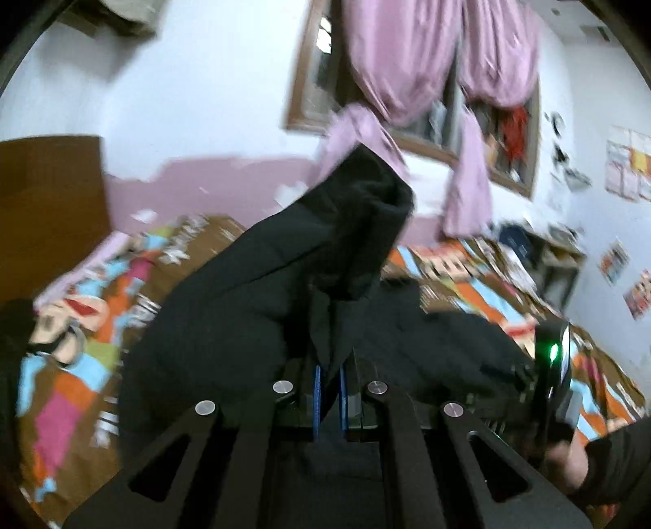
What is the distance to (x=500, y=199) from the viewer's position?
4.190 ft

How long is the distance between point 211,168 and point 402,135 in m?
0.88

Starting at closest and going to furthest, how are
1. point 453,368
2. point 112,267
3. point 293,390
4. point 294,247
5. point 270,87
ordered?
point 293,390, point 294,247, point 453,368, point 112,267, point 270,87

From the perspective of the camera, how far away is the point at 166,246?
2.126 feet

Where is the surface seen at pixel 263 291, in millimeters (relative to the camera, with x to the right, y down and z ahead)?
(-33, 9, 129)

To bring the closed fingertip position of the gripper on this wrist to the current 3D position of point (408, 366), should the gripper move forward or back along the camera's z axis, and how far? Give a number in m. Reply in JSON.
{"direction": "forward", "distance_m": 0.229}

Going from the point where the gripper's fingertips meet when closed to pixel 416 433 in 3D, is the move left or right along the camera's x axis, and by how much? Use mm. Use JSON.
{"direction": "right", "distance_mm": 24}

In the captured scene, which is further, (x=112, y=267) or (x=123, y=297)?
(x=112, y=267)

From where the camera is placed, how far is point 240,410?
0.07 m

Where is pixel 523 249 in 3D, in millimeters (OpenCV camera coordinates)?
(1138, -143, 1113)

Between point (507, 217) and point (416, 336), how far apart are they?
1.50 metres

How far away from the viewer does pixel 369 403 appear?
0.07 metres

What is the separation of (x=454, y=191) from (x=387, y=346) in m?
1.10

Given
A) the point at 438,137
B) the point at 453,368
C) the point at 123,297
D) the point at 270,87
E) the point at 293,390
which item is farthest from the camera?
the point at 438,137

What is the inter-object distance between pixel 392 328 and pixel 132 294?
0.58 meters

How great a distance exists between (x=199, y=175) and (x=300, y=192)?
0.45m

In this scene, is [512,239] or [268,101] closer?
[268,101]

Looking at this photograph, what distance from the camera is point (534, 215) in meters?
1.41

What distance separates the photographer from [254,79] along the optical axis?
2.539ft

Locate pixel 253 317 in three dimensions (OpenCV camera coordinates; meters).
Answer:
(-0.037, 0.022, 0.121)

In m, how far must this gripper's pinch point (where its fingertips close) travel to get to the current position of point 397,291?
0.36

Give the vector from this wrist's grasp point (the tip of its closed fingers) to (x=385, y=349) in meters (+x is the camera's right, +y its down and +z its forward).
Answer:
(0.098, 0.090, 0.263)

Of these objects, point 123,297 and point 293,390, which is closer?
point 293,390

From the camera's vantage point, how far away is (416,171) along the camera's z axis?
1101mm

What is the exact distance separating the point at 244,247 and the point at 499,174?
168.3cm

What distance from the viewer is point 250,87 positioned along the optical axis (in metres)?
0.79

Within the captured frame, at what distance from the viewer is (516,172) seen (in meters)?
1.28
